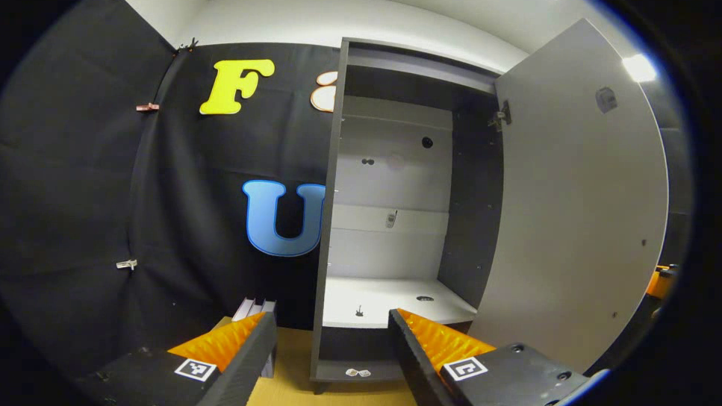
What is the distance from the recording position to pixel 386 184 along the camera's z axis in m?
0.670

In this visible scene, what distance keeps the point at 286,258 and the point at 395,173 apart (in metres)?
0.490

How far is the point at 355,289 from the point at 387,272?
5.51 inches

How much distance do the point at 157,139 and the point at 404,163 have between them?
932mm

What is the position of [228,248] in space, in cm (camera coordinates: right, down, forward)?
(-46.8, 18.8, 74.6)

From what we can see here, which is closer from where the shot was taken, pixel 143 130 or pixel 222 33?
pixel 143 130

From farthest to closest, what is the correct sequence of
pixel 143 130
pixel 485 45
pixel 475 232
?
pixel 485 45, pixel 143 130, pixel 475 232

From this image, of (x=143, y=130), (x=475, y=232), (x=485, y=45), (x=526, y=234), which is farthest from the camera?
(x=485, y=45)

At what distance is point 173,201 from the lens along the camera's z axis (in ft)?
2.261

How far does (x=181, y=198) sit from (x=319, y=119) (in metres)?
0.621

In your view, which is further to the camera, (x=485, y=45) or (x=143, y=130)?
(x=485, y=45)

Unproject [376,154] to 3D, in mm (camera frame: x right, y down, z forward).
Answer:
(47, -158, 667)

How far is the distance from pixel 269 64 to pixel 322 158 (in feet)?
1.707

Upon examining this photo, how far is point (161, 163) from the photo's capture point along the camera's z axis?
0.667m

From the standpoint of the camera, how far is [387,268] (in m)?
0.677

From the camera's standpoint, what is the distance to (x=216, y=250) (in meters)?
0.735

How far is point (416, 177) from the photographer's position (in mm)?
683

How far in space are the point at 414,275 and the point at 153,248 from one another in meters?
0.969

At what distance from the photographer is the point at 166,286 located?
675 millimetres

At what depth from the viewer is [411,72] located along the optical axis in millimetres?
422

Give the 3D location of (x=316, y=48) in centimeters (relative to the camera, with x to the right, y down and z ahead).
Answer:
(-16.8, -77.6, 83.2)

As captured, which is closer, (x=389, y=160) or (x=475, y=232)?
(x=475, y=232)

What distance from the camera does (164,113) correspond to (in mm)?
657
